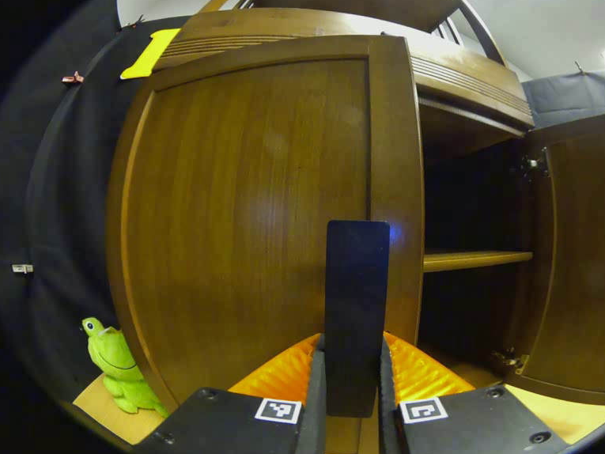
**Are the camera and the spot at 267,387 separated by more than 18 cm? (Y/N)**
N

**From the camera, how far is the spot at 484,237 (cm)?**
38.8

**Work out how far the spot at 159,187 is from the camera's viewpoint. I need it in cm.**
18.9

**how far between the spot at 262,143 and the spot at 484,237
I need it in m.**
0.438

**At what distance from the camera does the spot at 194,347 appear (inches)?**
7.3

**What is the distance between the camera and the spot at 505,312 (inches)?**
12.6

